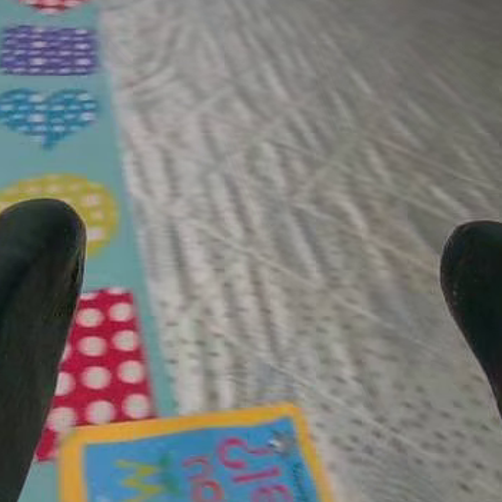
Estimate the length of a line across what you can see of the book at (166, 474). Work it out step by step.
True span ~ 18.8 cm
Edge pixels: (59, 474), (323, 474)
Span in the image = 323 - 59 = 264 px
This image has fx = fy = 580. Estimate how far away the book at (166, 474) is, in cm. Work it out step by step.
Distance = focal length * true span / span in the image = 580 * 18.8 / 264 = 41.3 cm
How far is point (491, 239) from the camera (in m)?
0.092
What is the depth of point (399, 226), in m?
0.653
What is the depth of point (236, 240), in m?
0.599
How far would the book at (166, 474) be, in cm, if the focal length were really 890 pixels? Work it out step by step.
Distance = focal length * true span / span in the image = 890 * 18.8 / 264 = 63.4 cm
